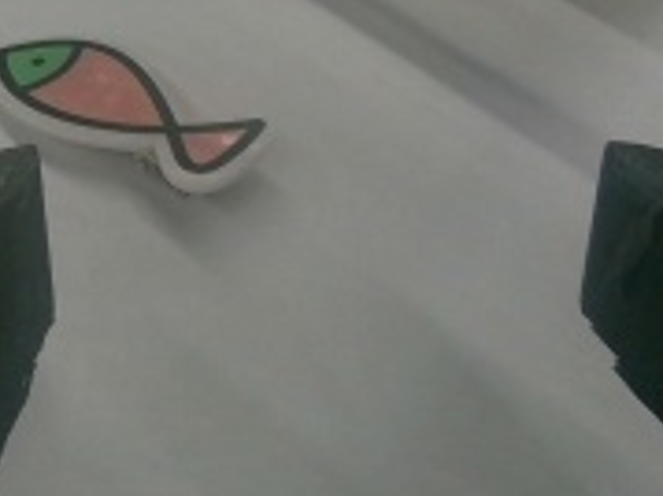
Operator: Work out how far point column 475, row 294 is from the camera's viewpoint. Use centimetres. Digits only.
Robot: 13.5
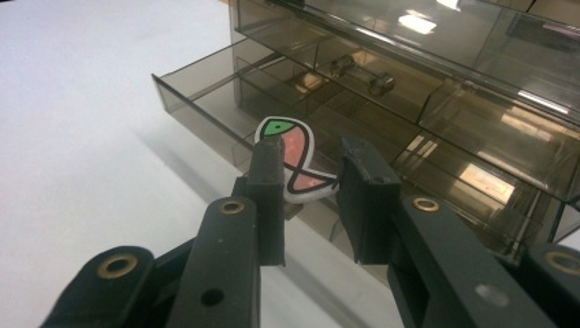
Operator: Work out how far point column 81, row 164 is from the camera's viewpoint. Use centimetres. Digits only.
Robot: 21.2
